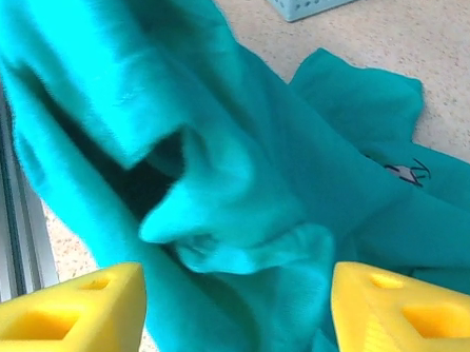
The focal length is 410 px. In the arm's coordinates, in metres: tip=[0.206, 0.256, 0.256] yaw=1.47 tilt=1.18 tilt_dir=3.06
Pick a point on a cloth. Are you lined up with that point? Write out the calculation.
Cloth: pixel (203, 170)
Going straight down, the gripper lands at: (246, 337)
Gap right in the picture ≈ -0.007 m
Gap up in the picture ≈ 0.019 m
Picture right, in the arm's axes = (cos(yaw), sin(yaw)) = (cos(1.47), sin(1.47)) = (0.101, 0.995)
Picture up, in the arm's axes = (-sin(yaw), cos(yaw)) = (-0.995, 0.101)
Move = gap right × picture right + gap up × picture up = -0.007 × (0.101, 0.995) + 0.019 × (-0.995, 0.101) = (-0.020, -0.005) m
Target = tip + move = (0.206, 0.256) + (-0.020, -0.005) = (0.186, 0.251) m
Length of the move = √((-0.020)² + (-0.005)²) = 0.021 m
Lined up (within 0.02 m)? 0.021 ≥ 0.02, so no
